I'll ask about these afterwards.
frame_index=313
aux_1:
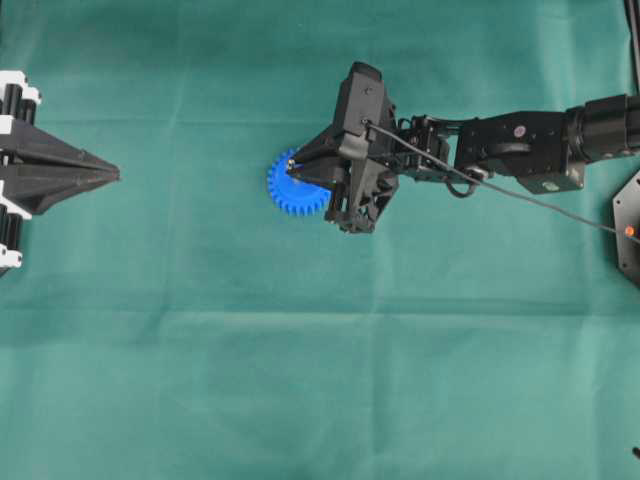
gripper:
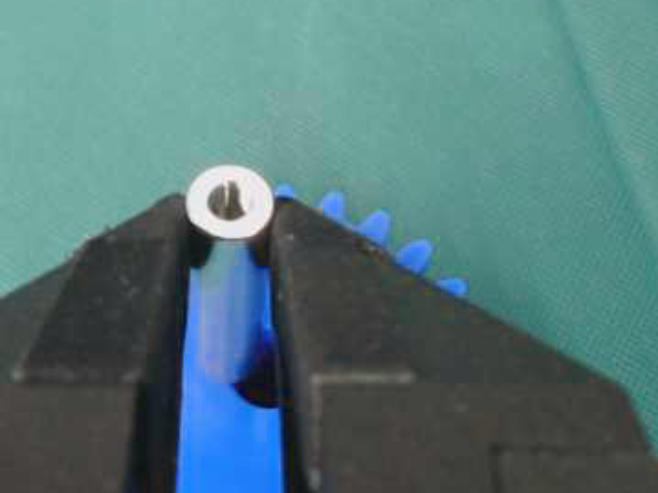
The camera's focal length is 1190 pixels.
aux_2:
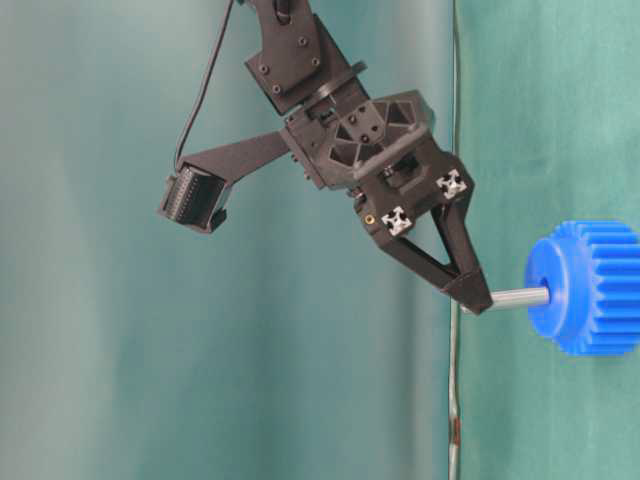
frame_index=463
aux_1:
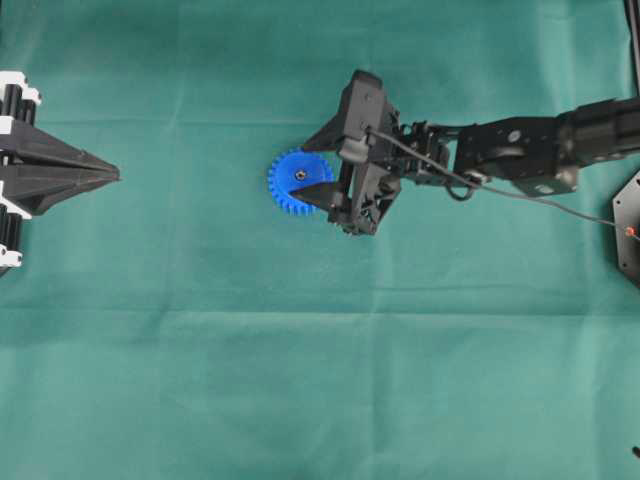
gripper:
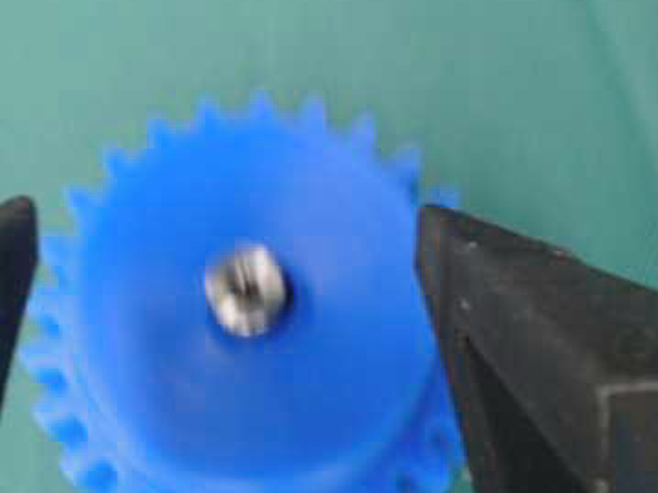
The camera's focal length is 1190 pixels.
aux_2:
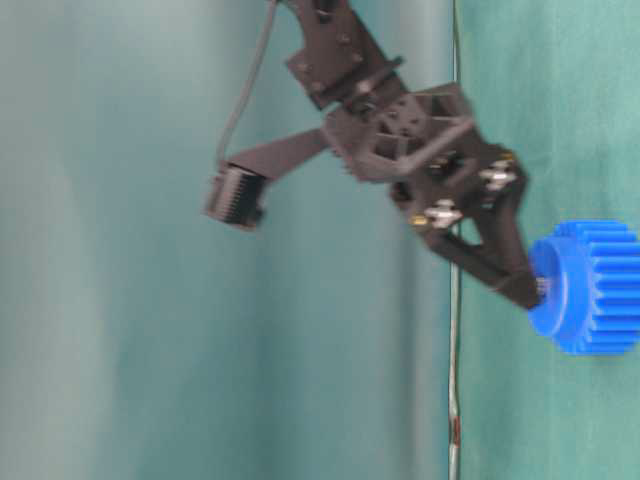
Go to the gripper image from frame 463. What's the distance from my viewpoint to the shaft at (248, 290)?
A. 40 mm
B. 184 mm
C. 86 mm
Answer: B.
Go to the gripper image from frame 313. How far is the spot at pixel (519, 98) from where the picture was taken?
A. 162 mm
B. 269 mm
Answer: B.
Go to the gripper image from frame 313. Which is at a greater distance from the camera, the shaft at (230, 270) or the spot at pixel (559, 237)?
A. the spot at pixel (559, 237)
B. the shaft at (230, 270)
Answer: A.
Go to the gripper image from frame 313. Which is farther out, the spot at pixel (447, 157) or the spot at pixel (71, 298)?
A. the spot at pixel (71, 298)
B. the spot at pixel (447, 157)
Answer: B.
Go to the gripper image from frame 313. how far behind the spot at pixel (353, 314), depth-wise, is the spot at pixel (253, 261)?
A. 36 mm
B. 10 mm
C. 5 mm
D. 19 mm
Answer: A.
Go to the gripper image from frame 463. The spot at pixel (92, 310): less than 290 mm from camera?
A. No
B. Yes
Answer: B.
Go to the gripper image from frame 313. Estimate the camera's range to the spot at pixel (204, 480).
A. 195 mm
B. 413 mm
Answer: A.
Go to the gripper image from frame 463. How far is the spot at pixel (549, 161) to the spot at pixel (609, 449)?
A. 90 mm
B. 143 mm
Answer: B.
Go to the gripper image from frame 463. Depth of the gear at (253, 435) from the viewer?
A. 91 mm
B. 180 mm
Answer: B.
